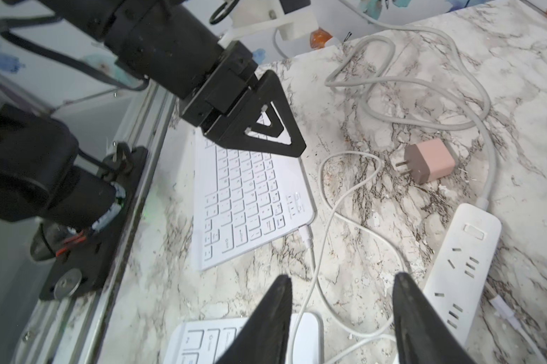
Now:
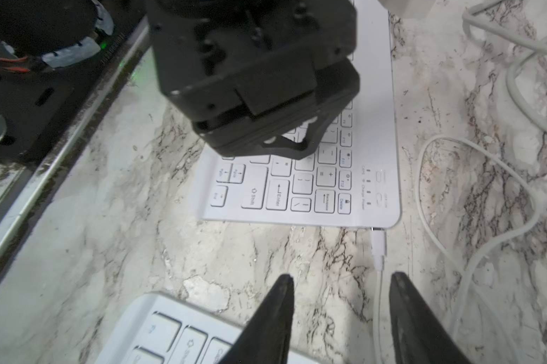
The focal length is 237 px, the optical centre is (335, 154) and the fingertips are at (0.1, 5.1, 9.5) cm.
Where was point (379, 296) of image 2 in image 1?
[313, 262]
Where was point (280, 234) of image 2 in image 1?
[249, 257]
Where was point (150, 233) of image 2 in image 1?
[174, 293]
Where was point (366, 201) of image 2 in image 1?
[292, 214]
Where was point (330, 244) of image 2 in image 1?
[279, 248]
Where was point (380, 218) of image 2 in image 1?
[303, 219]
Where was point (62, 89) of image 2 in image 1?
[106, 239]
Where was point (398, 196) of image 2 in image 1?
[310, 202]
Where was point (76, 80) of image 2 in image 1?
[112, 231]
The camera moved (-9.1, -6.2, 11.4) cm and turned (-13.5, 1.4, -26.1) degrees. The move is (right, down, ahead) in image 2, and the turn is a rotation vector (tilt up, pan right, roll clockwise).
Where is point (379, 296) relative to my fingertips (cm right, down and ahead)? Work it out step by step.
Same point in image 1: (313, 262)
Lens distortion: small
With the camera's turn undone = (313, 262) rotated by (13.5, -1.4, 26.1) degrees = (278, 182)
Shift in y = 182 − 296 = -114 px
Pixels from centre = 182 − 154 = 28 px
Depth = (focal length × move down − pixels from centre × move ahead) / shift = (237 × (-6.2) − 28 × 11.4) / (-114) = (-1469.4 − 319.2) / (-114) = -1788.6 / (-114) = 15.7 cm
Right of the camera ≈ 2.9 cm
Down from the camera ≈ 8.8 cm
From the fingertips = (right, down, depth) − fingertips = (2.9, 8.8, 15.7) − (0.1, 5.1, 9.5) = (2.8, 3.7, 6.2) cm
Between the fingers? no
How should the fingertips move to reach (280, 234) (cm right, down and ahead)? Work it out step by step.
Same point in image 1: (249, 257)
Lens distortion: small
With the camera's turn undone = (249, 257) rotated by (13.5, -1.4, 26.1) degrees = (224, 152)
Shift in y = 152 − 234 = -82 px
Pixels from centre = 152 − 154 = -2 px
Depth = (focal length × move down − pixels from centre × move ahead) / shift = (237 × (-6.2) − (-2) × 11.4) / (-82) = (-1469.4 − (-22.8)) / (-82) = -1446.6 / (-82) = 17.6 cm
Right of the camera ≈ -4.1 cm
Down from the camera ≈ 5.6 cm
From the fingertips = (right, down, depth) − fingertips = (-4.1, 5.6, 17.6) − (0.1, 5.1, 9.5) = (-4.2, 0.5, 8.1) cm
Between the fingers? no
